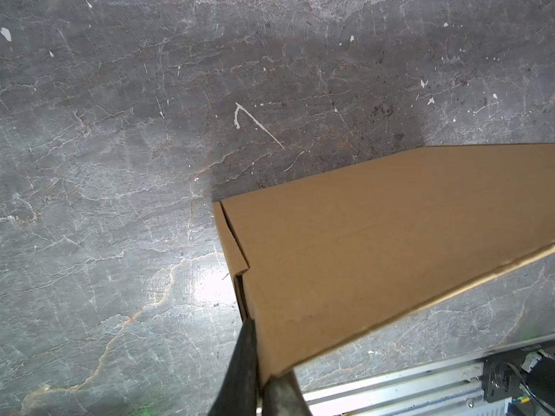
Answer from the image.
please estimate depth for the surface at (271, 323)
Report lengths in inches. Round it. ~3 in
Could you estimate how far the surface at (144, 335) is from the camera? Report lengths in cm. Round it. ~25 cm
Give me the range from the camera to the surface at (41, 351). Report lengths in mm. ~226 mm
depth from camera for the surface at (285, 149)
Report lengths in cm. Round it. ~27 cm
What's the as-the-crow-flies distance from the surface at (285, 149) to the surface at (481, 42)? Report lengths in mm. ~310 mm
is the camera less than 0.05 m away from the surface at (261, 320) no
